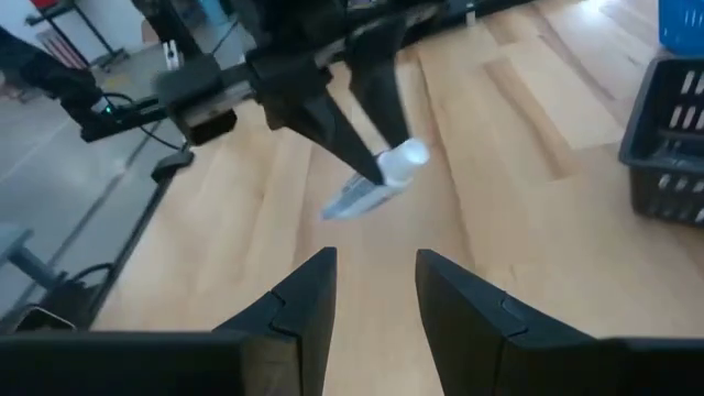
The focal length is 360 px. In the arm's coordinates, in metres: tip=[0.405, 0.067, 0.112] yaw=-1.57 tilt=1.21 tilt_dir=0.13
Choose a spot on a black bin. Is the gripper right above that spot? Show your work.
Black bin: pixel (661, 153)
Going straight down, the gripper lands: below the image
Gap right in the image ~ 0.178 m
Gap up in the image ~ 0.135 m
Image right, in the arm's axes = (cos(yaw), sin(yaw)) = (cos(-1.57), sin(-1.57)) = (0.001, -1.000)
Image up, in the arm's axes = (-sin(yaw), cos(yaw)) = (1.000, 0.001)
Move = gap right * image right + gap up * image up = 0.178 * (0.001, -1.000) + 0.135 * (1.000, 0.001) = (0.135, -0.178) m
New position = tip + move = (0.405, 0.067) + (0.135, -0.178) = (0.540, -0.111) m
Distance to move = sqrt(0.135**2 + (-0.178)**2) = 0.223 m
Lined up (within 0.02 m)? 0.223 >= 0.02, so no
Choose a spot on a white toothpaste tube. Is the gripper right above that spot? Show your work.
White toothpaste tube: pixel (363, 196)
Going straight down, the gripper lands: below the image
Gap right in the image ~ -0.018 m
Gap up in the image ~ 0.087 m
Image right, in the arm's axes = (cos(yaw), sin(yaw)) = (cos(-1.57), sin(-1.57)) = (0.001, -1.000)
Image up, in the arm's axes = (-sin(yaw), cos(yaw)) = (1.000, 0.001)
Move = gap right * image right + gap up * image up = -0.018 * (0.001, -1.000) + 0.087 * (1.000, 0.001) = (0.087, 0.018) m
New position = tip + move = (0.405, 0.067) + (0.087, 0.018) = (0.492, 0.085) m
Distance to move = sqrt(0.087**2 + 0.018**2) = 0.089 m
Lined up (within 0.02 m)? 0.089 >= 0.02, so no
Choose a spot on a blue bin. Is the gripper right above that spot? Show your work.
Blue bin: pixel (678, 44)
Going straight down, the gripper lands: below the image
Gap right in the image ~ 0.253 m
Gap up in the image ~ 0.250 m
Image right, in the arm's axes = (cos(yaw), sin(yaw)) = (cos(-1.57), sin(-1.57)) = (0.001, -1.000)
Image up, in the arm's axes = (-sin(yaw), cos(yaw)) = (1.000, 0.001)
Move = gap right * image right + gap up * image up = 0.253 * (0.001, -1.000) + 0.250 * (1.000, 0.001) = (0.250, -0.253) m
New position = tip + move = (0.405, 0.067) + (0.250, -0.253) = (0.655, -0.186) m
Distance to move = sqrt(0.250**2 + (-0.253)**2) = 0.356 m
Lined up (within 0.02 m)? 0.356 >= 0.02, so no
